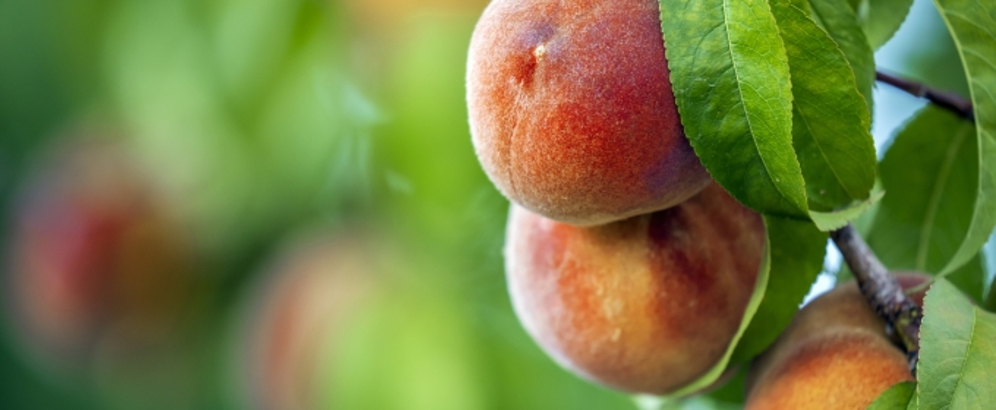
the red and orange peach at x=637, y=289 measured length: 6.6 cm
object width the green leaf at x=929, y=195: 3.4 cm
width of the small branch at x=881, y=290 in scene: 0.9 cm
lens-to-small branch at x=881, y=290 distance: 37.9 cm
